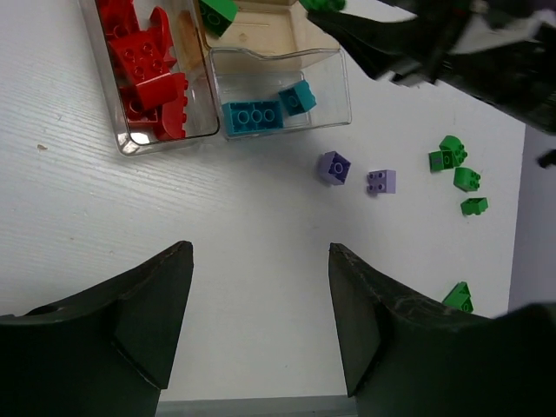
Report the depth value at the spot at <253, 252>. around 38.7 centimetres
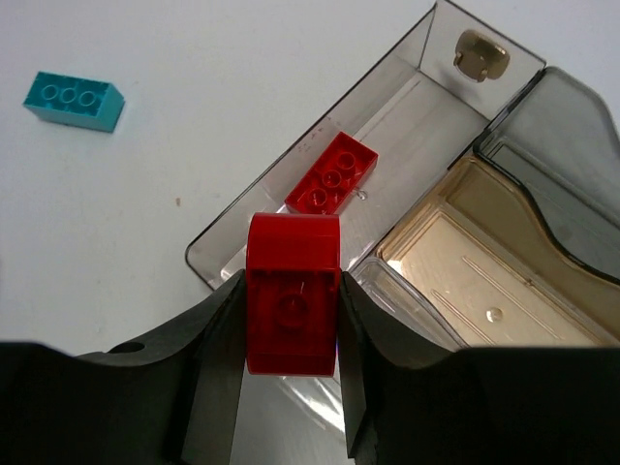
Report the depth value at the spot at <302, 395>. around 24.2 centimetres
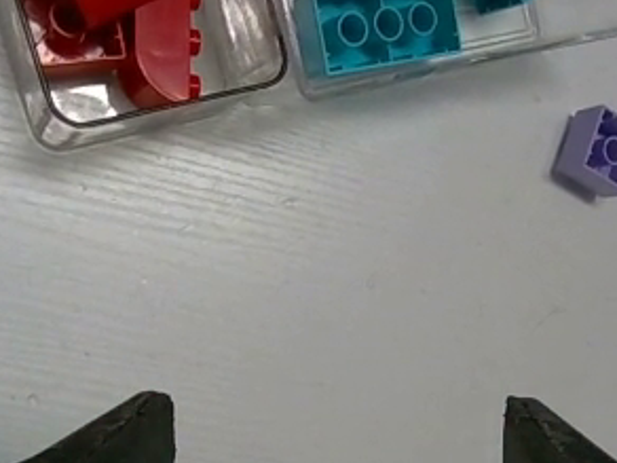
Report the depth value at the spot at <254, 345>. around 33.6 centimetres
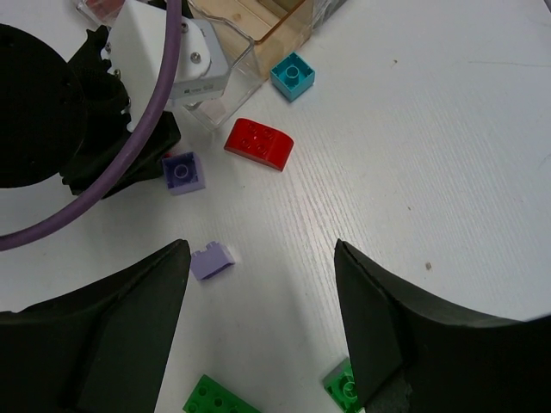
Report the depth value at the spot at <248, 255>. around 31.8 centimetres
